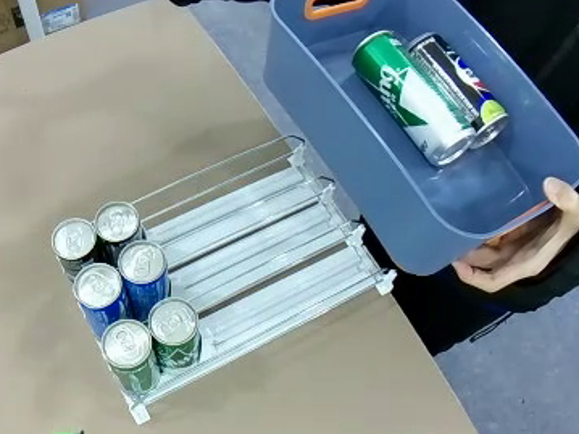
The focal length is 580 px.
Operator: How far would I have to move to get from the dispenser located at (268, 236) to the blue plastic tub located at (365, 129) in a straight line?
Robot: 35.6 cm
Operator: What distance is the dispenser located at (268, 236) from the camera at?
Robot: 79.0 cm
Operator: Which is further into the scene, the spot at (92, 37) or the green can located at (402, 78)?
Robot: the spot at (92, 37)
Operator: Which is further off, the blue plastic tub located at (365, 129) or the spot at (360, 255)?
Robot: the spot at (360, 255)
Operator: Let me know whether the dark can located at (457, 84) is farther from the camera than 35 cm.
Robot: yes
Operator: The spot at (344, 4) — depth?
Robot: 56.0 cm
